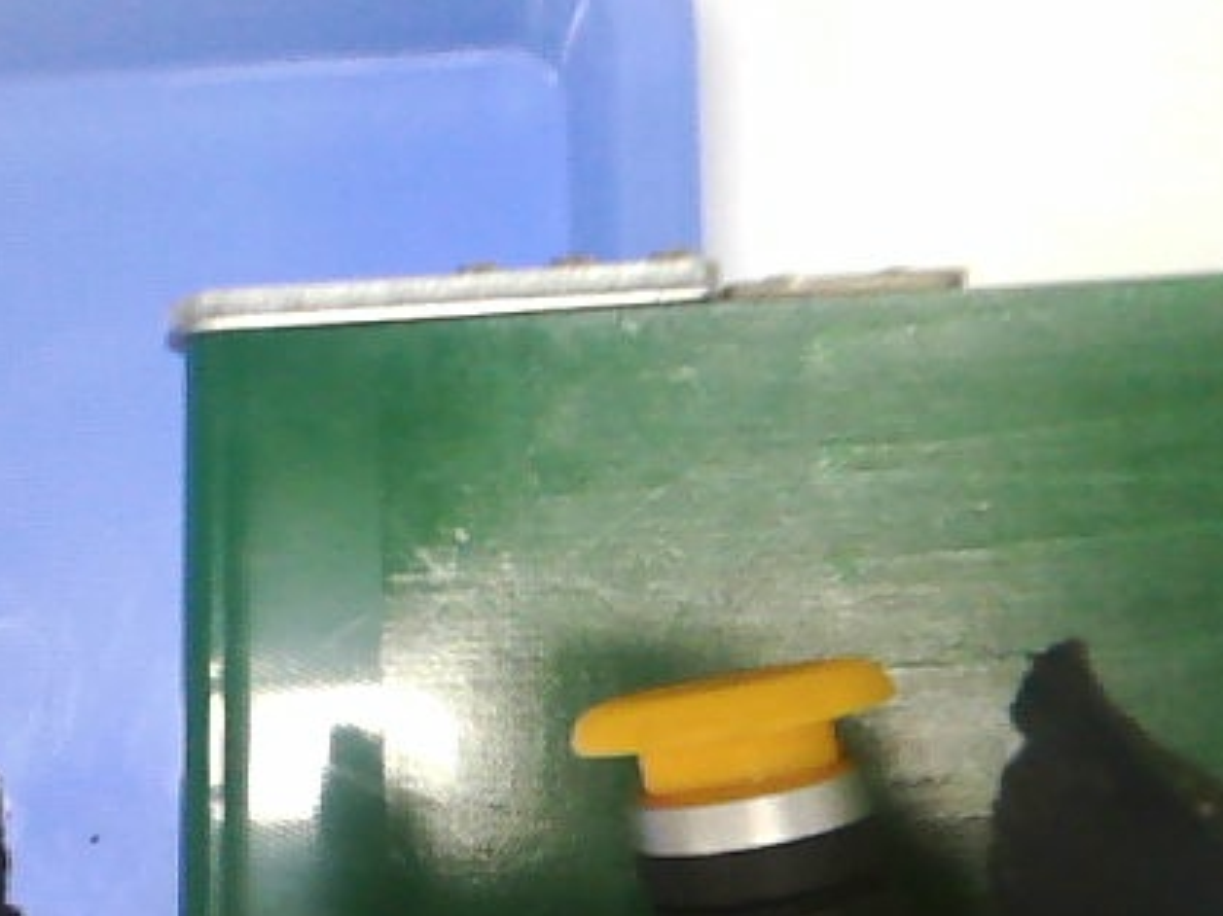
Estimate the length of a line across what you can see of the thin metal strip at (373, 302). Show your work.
Real size ~ 8.0 cm
Edge pixels: (174, 321), (715, 272)
Size in pixels = sqrt((715 - 174)**2 + (321 - 272)**2) = 543 px
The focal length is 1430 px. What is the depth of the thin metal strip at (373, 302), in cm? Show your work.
Depth = focal length * real size / size in pixels = 1430 * 8.0 / 543 = 21.1 cm
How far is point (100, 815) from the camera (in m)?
0.269
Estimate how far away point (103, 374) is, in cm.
28.1
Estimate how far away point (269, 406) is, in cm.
20.9
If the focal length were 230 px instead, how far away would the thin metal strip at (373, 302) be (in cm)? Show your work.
Depth = focal length * real size / size in pixels = 230 * 8.0 / 543 = 3.4 cm
